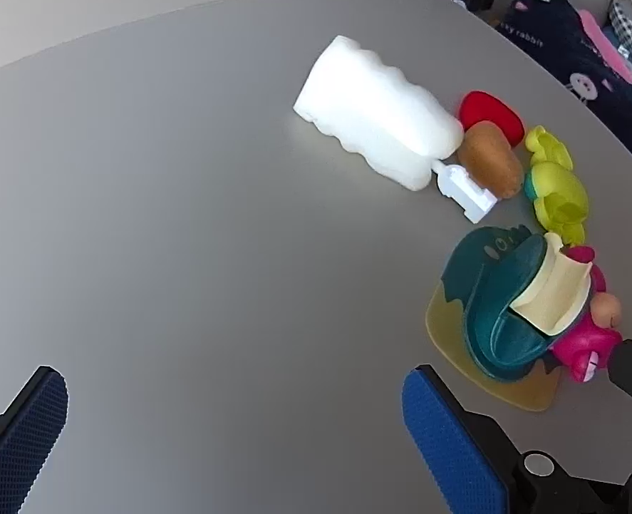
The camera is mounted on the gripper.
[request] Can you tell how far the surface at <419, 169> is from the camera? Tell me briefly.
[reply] Roughly 21.0 centimetres.
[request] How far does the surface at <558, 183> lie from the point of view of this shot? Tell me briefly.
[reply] About 22.5 centimetres.
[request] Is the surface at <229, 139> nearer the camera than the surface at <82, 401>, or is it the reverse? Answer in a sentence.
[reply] The surface at <82, 401> is closer.
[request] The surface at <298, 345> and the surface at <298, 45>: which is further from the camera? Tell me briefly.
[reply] Looks like the surface at <298, 45>.
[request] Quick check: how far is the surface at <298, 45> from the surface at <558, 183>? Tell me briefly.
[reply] Just about 19.0 centimetres.
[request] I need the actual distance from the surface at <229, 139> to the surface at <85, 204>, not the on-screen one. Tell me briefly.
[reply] Approximately 8.0 centimetres.
